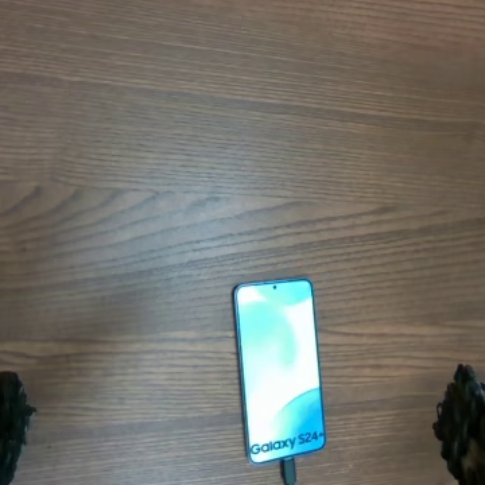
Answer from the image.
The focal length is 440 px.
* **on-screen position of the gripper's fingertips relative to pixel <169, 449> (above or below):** above
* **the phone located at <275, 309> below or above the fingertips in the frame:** above
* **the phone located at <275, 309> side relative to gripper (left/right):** right
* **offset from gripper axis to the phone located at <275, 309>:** right 31 mm, down 155 mm
